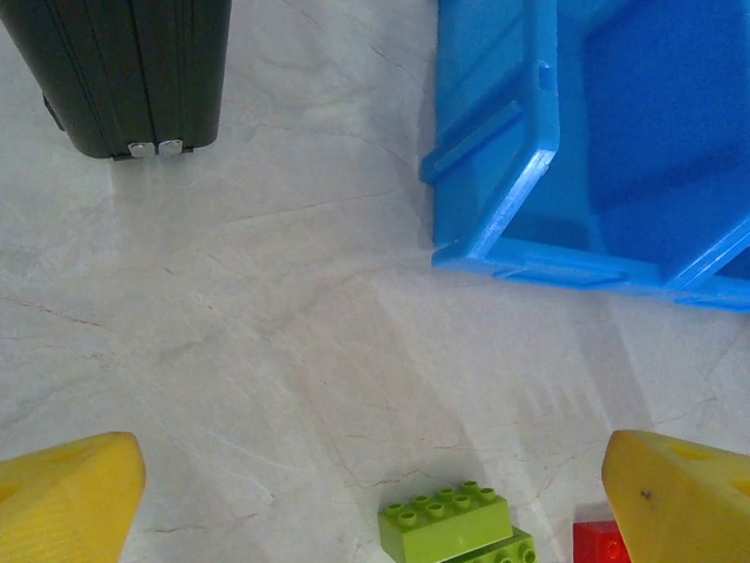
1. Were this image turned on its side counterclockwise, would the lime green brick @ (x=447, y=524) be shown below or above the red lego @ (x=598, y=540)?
Below.
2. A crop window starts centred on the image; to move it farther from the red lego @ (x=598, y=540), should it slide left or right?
Left.
